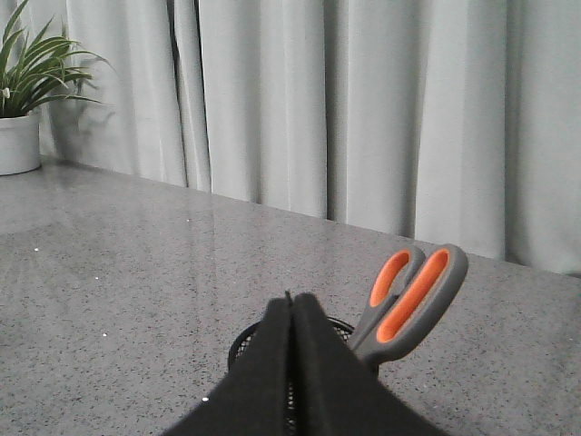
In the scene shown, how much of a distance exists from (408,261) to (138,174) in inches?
34.92

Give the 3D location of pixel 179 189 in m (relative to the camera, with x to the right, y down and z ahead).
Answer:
(-0.242, -0.041, 0.939)

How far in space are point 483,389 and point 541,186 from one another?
0.345 metres

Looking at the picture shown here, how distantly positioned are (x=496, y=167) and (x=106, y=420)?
0.541 meters

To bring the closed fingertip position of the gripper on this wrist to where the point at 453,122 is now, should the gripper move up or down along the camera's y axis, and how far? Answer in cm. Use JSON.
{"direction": "up", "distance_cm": 15.0}

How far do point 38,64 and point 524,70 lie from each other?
38.76 inches

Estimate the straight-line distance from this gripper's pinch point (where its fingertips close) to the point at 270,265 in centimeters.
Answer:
48.5

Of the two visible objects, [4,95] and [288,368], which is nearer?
[288,368]

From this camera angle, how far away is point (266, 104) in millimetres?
816

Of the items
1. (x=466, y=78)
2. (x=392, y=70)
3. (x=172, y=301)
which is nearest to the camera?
(x=172, y=301)

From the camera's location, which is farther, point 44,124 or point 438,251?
point 44,124

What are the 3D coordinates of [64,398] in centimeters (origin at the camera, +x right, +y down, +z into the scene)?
(-18.6, 15.3, 36.3)

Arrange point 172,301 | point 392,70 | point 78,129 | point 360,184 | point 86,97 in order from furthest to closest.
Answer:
point 78,129, point 86,97, point 360,184, point 392,70, point 172,301

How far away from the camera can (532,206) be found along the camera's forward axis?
2.054 feet

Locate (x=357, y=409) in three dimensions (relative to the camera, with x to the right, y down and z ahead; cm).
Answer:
(0.9, 2.9, 6.6)

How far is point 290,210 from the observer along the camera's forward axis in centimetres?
81.5

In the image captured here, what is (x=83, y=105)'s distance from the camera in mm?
1091

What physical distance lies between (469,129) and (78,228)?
61.3cm

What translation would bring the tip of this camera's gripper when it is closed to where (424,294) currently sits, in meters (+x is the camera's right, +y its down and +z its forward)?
(0.065, 0.011, 0.106)

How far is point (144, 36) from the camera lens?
34.26 inches

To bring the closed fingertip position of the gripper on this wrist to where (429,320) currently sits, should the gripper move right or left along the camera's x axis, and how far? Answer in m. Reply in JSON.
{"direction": "right", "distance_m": 0.062}

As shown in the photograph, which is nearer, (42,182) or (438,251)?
(438,251)

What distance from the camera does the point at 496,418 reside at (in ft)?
1.142

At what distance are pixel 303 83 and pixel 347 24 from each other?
10.9 cm

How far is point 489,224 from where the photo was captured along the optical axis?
24.77 inches

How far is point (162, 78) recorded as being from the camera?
34.74 inches

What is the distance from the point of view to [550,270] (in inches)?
25.06
